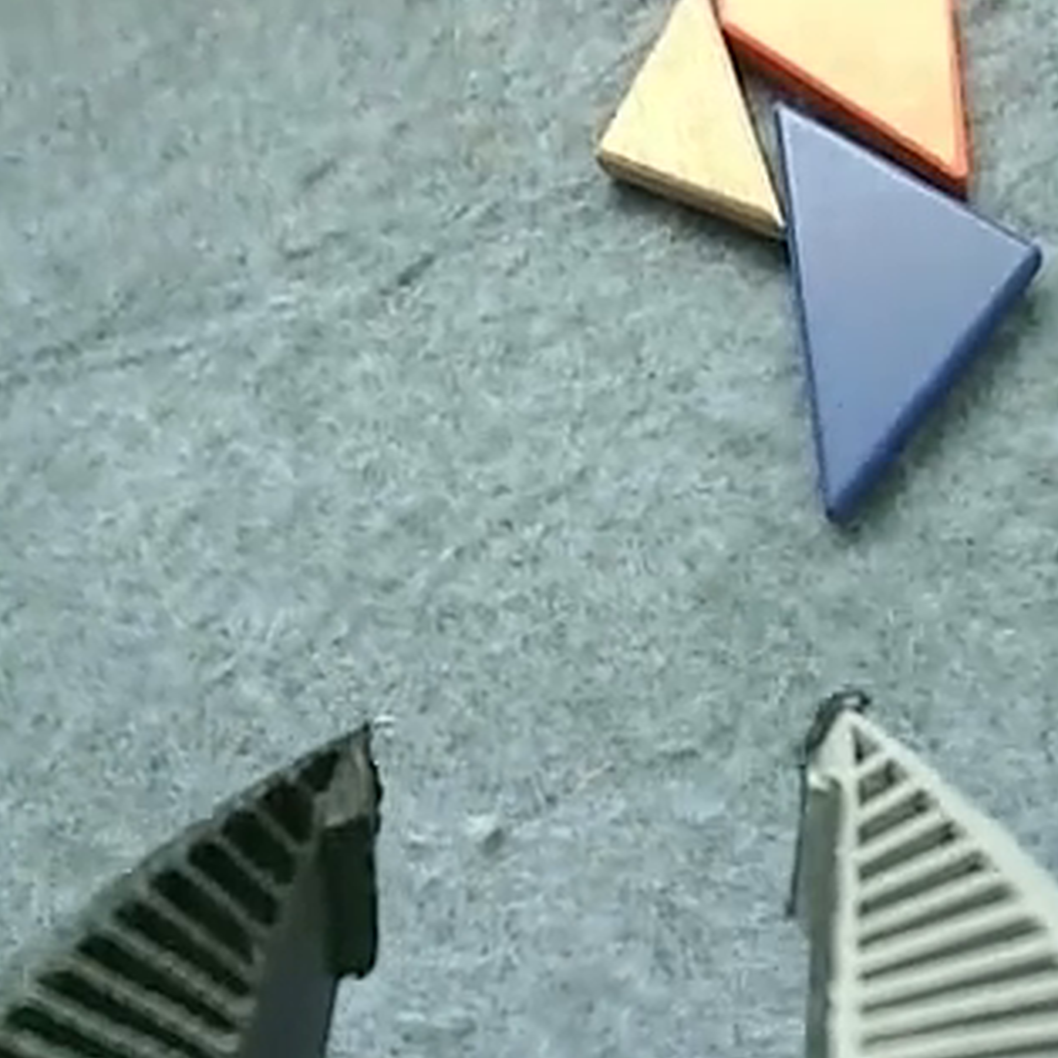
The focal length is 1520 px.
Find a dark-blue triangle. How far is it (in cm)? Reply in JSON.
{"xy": [908, 277], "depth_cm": 21.9}
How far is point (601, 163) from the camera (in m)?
0.24
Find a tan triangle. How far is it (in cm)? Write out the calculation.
Pixel: (675, 143)
Edges: (597, 154), (744, 105)
Size in pixels = sqrt((744 - 597)^2 + (154 - 105)^2) = 155 px
Physical size ≈ 2.3 cm
Distance = focal length * physical size / size in pixels = 1520 * 2.3 / 155 = 22.6 cm
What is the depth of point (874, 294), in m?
0.22
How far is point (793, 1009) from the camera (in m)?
0.21
